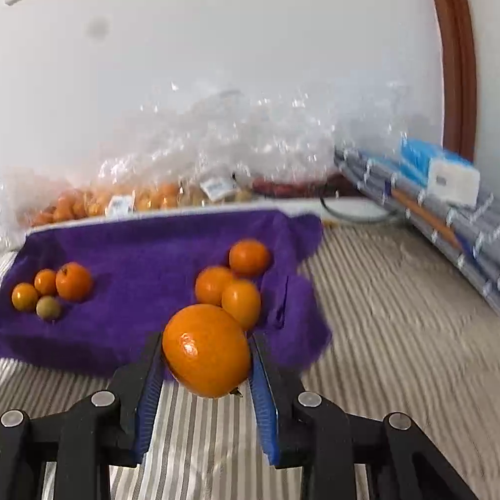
**Which of the purple towel at pixel (143, 265) and the striped bedspread at pixel (209, 491) is at the front, depth-wise?**
the striped bedspread

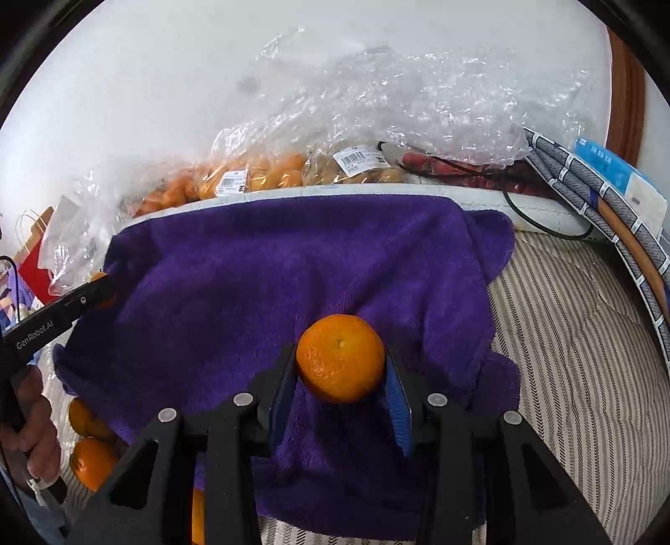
**Which of the oval orange fruit at pixel (340, 352) and the purple towel at pixel (217, 288) is at the front, depth-wise?**
the oval orange fruit

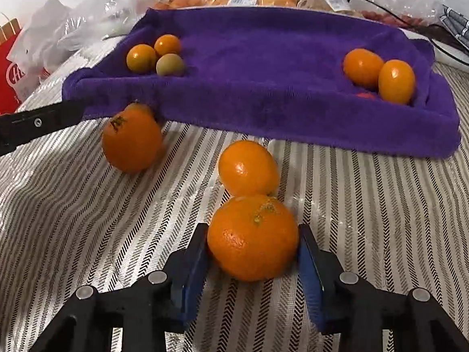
**Which of the big orange at pixel (253, 236) and the striped cover at pixel (60, 221) is at the front, depth-wise?**
the big orange

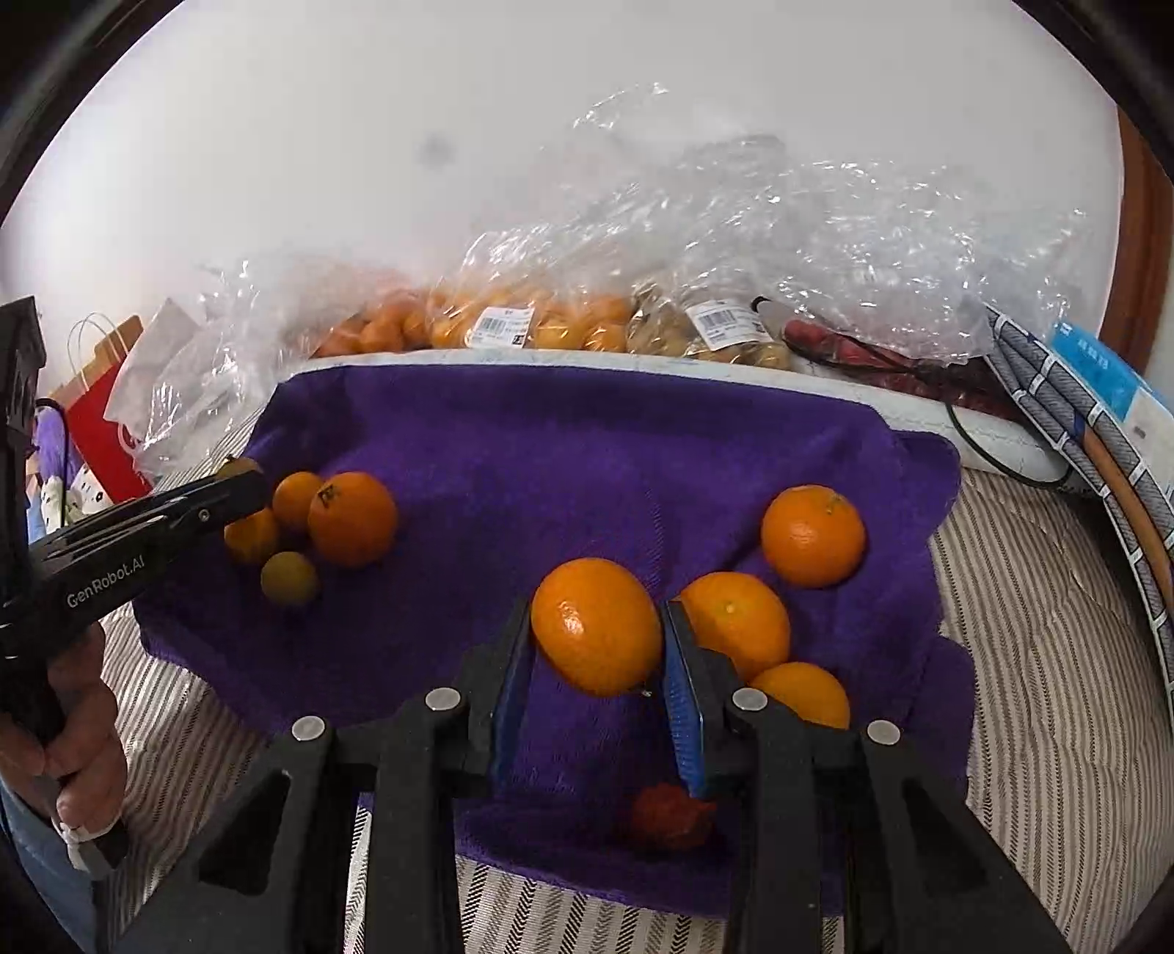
**Which of the orange at pixel (593, 617) and the purple towel at pixel (515, 472) is at the front, depth-wise?**
the orange

